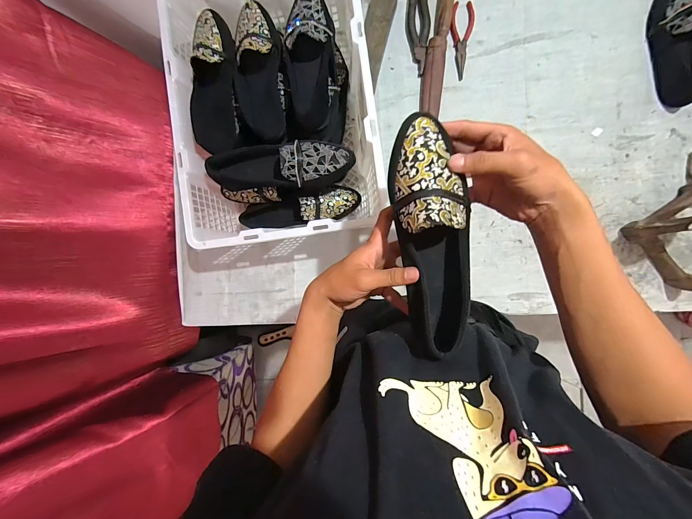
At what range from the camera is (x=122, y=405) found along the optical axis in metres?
0.771

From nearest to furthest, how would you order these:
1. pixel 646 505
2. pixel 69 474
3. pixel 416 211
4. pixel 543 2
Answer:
pixel 646 505
pixel 416 211
pixel 69 474
pixel 543 2

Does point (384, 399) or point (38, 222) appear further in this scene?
point (38, 222)

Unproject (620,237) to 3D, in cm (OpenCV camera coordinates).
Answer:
(54.5, -4.3, 59.6)

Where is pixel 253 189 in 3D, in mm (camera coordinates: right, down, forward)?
(-177, -135, 579)

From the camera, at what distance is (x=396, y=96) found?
64.3cm

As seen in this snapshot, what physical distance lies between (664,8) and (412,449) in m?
0.890

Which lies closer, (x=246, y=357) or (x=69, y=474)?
(x=69, y=474)

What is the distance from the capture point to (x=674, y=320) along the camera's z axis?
3.883ft

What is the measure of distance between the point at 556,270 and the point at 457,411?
189mm

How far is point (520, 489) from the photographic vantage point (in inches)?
6.57

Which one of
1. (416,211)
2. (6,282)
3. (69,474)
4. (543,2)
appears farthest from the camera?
(543,2)

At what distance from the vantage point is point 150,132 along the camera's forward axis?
66.1cm

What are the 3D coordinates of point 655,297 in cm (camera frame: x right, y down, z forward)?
(60.5, 7.5, 58.7)

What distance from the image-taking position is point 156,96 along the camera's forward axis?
26.30 inches

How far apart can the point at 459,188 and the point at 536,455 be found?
0.230 meters

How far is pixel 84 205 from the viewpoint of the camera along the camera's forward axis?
1.873ft

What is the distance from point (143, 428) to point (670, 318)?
5.840 feet

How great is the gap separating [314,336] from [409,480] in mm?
206

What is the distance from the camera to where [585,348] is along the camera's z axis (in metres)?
0.306

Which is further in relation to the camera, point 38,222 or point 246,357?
point 246,357

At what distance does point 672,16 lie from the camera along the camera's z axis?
55.4cm

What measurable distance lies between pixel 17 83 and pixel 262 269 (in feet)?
1.623
